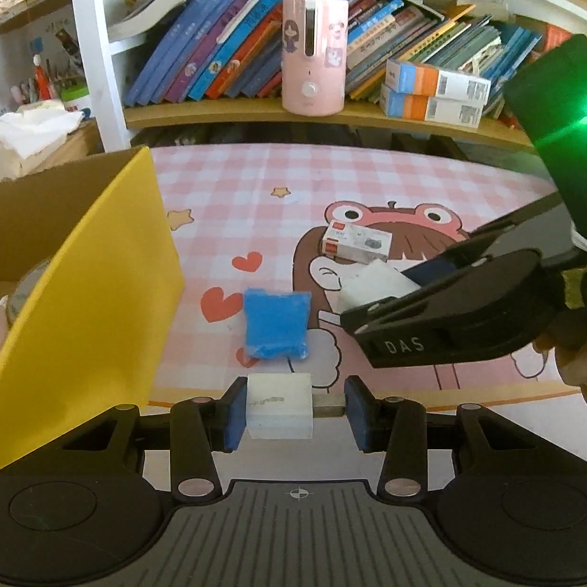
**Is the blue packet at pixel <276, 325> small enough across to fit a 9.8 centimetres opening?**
Yes.

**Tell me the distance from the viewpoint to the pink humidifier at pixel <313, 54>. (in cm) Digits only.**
34.9

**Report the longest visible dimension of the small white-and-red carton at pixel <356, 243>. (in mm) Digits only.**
55

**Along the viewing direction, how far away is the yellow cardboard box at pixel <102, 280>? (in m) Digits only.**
0.147

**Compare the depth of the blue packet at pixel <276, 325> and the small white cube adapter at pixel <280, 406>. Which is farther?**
blue packet

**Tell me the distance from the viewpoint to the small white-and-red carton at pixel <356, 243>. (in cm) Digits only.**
28.1

